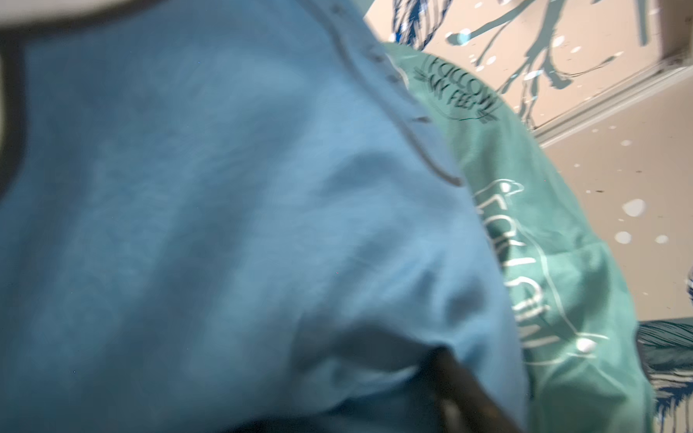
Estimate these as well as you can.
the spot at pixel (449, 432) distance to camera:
7 cm
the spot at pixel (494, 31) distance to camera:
43 cm
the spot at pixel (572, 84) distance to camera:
56 cm
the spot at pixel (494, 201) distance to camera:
29 cm
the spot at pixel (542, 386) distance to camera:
25 cm
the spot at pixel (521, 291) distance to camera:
27 cm
